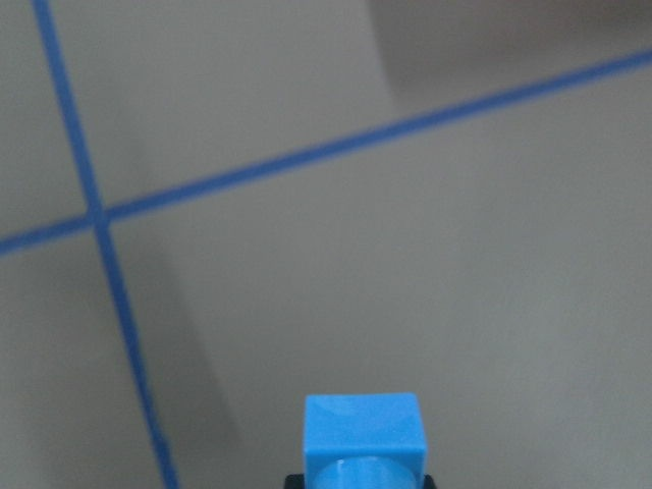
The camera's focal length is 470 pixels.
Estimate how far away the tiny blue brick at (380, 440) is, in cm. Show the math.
Real size ≈ 3.2 cm
Endpoints: (303, 441), (425, 440)
Apparent size = √((425 − 303)² + (441 − 440)²) = 122 px
Depth = focal length × real size / apparent size = 470 × 3.2 / 122 = 12.3 cm
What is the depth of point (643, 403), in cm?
32.2
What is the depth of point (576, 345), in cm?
31.9
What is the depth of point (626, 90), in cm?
32.2
